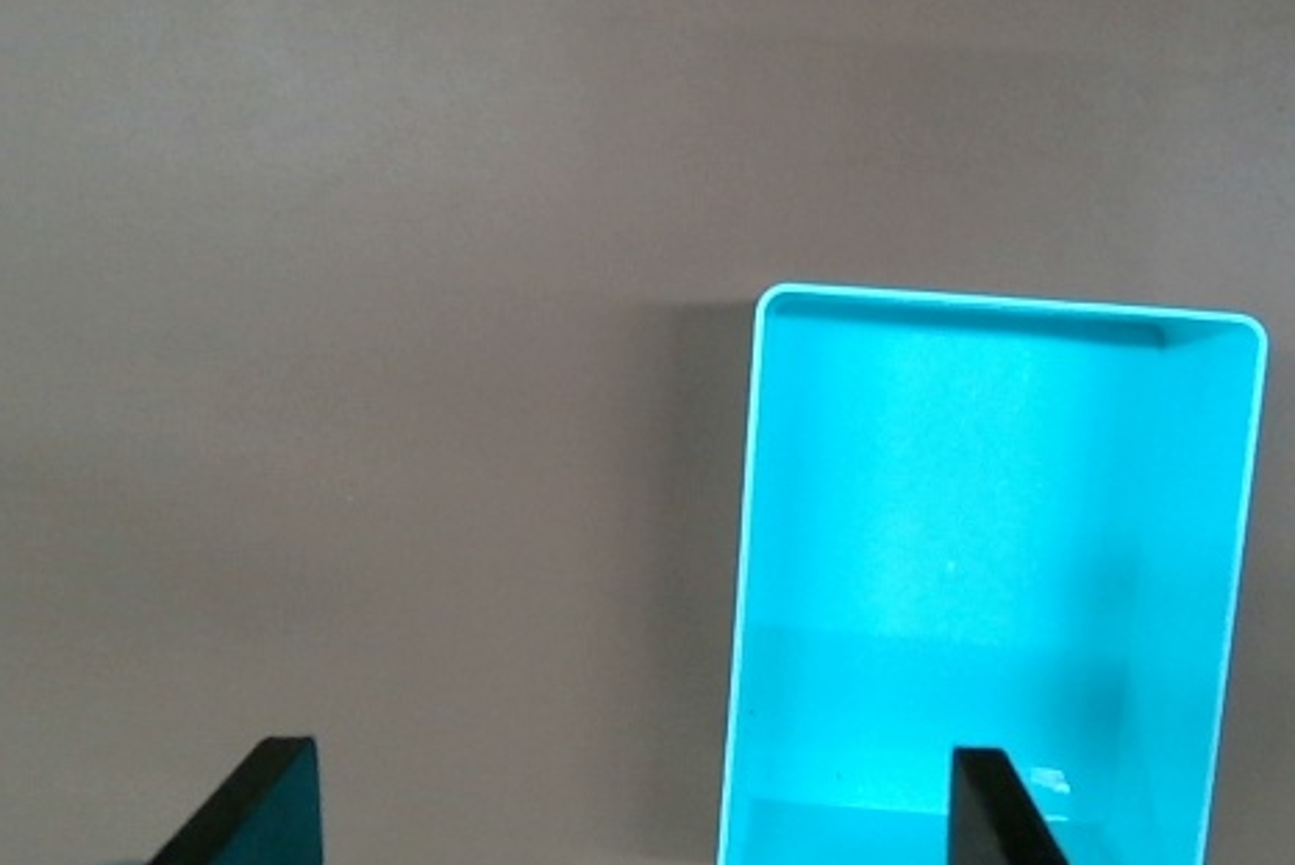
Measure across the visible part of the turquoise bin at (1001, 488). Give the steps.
Physical span ≈ 25.9 cm
Opposite edges: (739, 596), (1230, 631)
Span in pixels = √((1230 − 739)² + (631 − 596)²) = 492 px
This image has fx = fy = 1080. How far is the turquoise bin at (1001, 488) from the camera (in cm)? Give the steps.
Distance = focal length × physical span / span in pixels = 1080 × 25.9 / 492 = 56.9 cm
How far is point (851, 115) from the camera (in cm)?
59.1
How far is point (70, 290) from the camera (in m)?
0.618
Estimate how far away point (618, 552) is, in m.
0.624
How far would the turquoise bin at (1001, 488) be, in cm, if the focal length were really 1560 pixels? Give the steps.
Distance = focal length × physical span / span in pixels = 1560 × 25.9 / 492 = 82.1 cm
